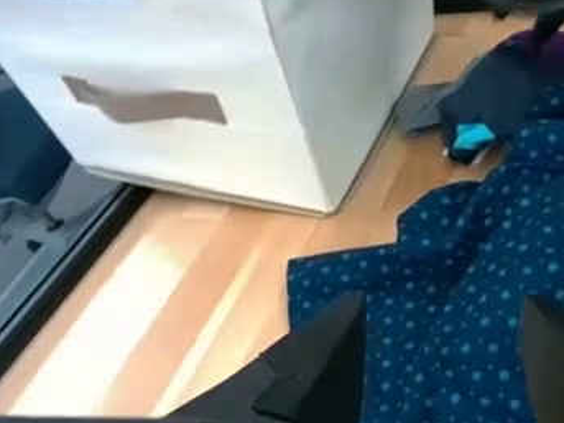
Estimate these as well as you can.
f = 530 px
Query: depth check: the point at [282, 331] beyond the point at [397, 377]? Reply YES or NO.
Result: YES
Query: depth check: the point at [408, 147] beyond the point at [459, 343]? Reply YES or NO.
Result: YES
Query: depth check: the point at [385, 295] beyond the point at [56, 209]? Reply YES or NO.
Result: NO
